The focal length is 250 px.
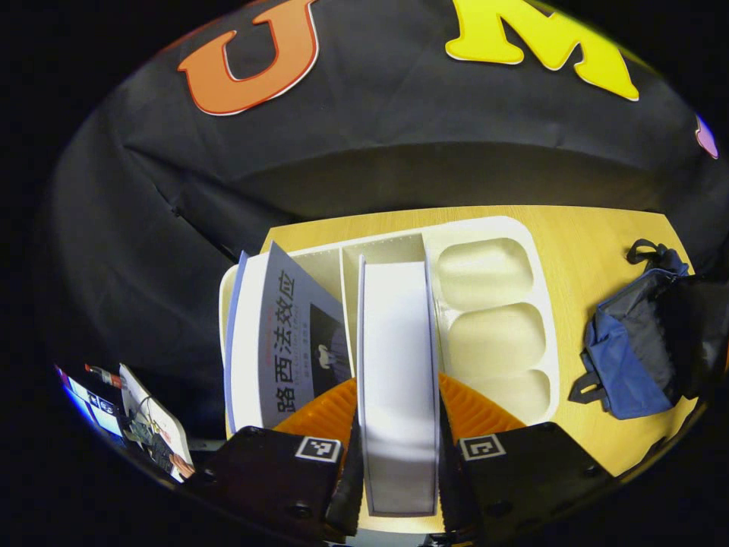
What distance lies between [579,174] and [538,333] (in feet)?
1.242

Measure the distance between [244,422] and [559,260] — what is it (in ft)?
1.658

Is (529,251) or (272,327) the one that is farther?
(529,251)

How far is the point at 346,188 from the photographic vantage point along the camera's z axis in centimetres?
44.0

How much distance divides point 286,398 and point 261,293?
81mm

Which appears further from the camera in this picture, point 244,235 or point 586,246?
point 244,235

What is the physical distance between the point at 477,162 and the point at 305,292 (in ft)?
1.169

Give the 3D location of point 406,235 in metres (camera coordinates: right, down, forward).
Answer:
(0.040, -0.041, 0.227)

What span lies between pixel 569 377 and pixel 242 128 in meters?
0.716

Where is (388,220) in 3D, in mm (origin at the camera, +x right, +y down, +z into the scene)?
(48, -124, 484)

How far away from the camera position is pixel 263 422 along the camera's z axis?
0.344 feet

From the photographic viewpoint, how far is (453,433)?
0.068 metres

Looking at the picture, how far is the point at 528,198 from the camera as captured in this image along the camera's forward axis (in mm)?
381

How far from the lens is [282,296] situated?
0.174 metres

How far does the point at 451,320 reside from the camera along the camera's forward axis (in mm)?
192

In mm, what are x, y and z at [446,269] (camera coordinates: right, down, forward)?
(76, -5, 214)

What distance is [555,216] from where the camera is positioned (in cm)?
37.6

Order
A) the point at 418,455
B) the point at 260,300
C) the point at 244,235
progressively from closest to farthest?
the point at 418,455
the point at 260,300
the point at 244,235

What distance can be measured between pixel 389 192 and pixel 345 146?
138 millimetres

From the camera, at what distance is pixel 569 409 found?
7.86 inches

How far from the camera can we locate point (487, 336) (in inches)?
7.29

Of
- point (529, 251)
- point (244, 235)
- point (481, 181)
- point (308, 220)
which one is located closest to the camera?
point (529, 251)

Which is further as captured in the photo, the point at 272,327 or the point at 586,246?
the point at 586,246
